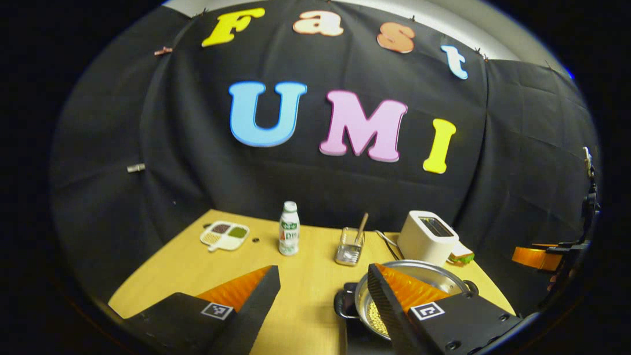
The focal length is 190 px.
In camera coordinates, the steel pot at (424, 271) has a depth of 33.5 cm.
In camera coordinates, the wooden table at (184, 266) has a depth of 39.6 cm.
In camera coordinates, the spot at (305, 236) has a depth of 69.0 cm.
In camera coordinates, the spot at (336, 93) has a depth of 70.0 cm.
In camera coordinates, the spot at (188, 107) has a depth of 65.2 cm.
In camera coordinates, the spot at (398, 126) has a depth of 73.5 cm.
